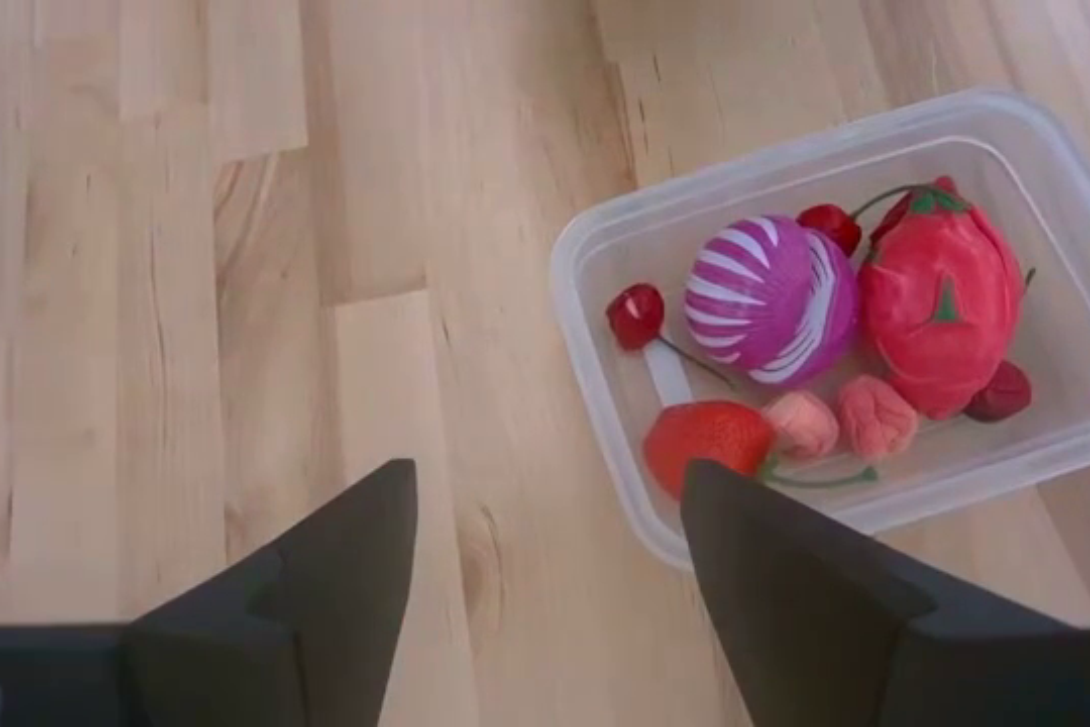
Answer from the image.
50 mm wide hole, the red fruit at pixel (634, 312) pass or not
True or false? true
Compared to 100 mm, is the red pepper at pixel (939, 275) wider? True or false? false
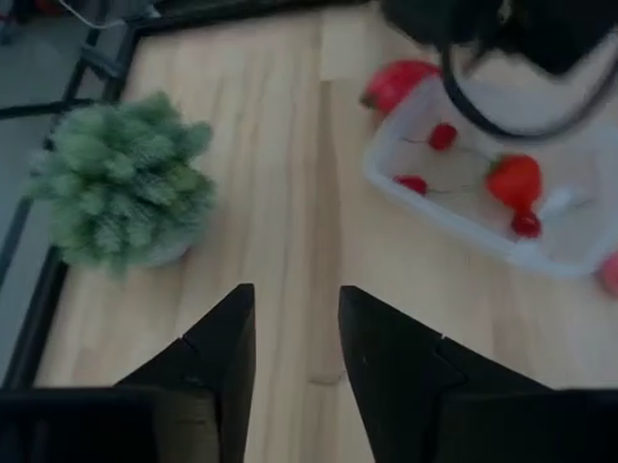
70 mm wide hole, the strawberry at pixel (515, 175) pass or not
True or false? true
